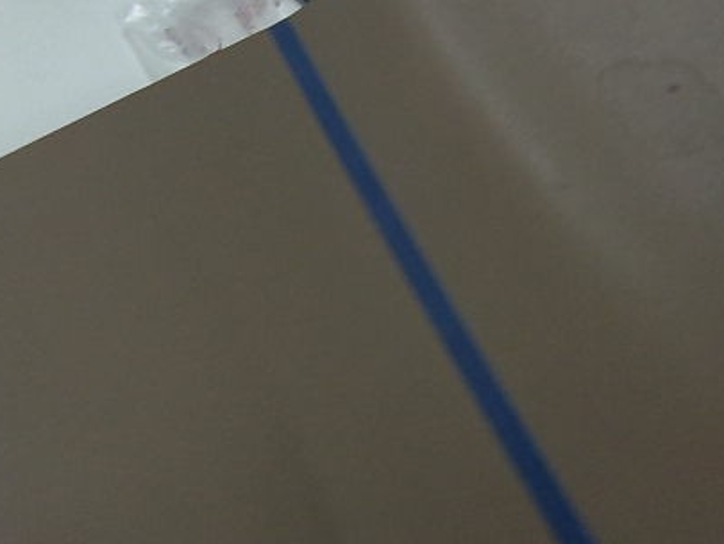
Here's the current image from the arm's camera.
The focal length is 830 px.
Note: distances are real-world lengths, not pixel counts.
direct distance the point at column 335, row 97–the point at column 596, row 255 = 4.9 inches
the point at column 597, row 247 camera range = 11.6 inches
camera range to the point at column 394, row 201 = 12.5 inches
